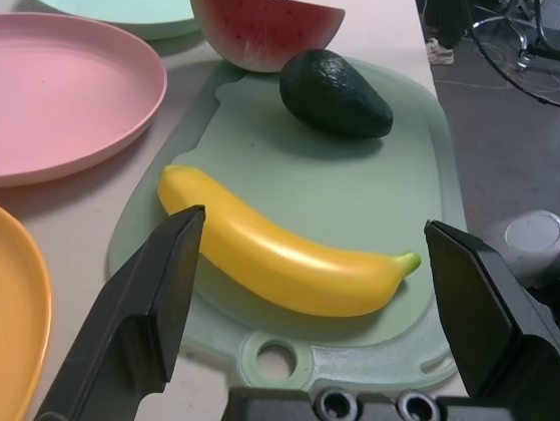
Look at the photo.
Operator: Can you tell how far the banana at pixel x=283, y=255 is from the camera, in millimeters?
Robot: 191 millimeters
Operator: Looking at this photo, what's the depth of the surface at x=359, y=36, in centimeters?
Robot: 45.5 centimeters
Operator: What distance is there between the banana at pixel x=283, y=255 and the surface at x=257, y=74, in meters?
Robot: 0.225 meters
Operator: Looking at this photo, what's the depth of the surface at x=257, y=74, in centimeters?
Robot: 36.1 centimeters
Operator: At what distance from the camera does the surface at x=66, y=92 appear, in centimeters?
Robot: 29.5 centimeters
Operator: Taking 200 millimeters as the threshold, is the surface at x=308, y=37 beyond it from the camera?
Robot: yes
